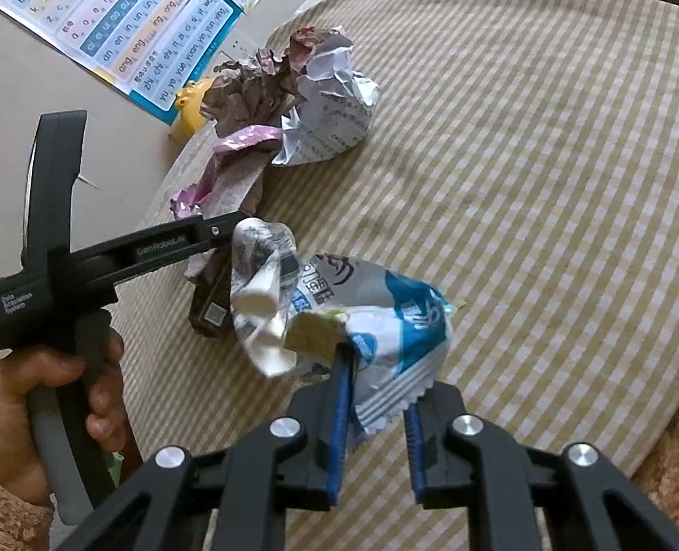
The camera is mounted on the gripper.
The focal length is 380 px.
1. which is deeper the spot at pixel <259, 62> or the blue-and-white foil bag @ <379, 335>
spot at pixel <259, 62>
2. Guess how far the spot at pixel <364, 123> is from the lens. Use millimeters. Just the number.
226
3. Which sits closer to the camera, the spot at pixel <120, 180> or the spot at pixel <512, 81>, in this frame?
spot at pixel <512, 81>
4. If you measured straight from the spot at pixel <364, 123> to the spot at pixel <544, 446> with a ruler, what would you get? Use millimeters. Just the number.
206
5. Find the real distance, not the image one, between the blue-and-white foil bag @ <379, 335> and the spot at pixel <120, 180>. Use millimeters. Just the number.
743
6. The spot at pixel <544, 446> vs the spot at pixel <121, 182>: is the first one farther from the camera? Write 1 for yes and 0 for no.
0
7. please estimate depth for the spot at pixel <522, 227>
Use millimeters. Just the number.
160
8. What's the length of the vector from the spot at pixel <522, 227> to the spot at pixel <121, 182>? Use millimeters. Just the number.
741
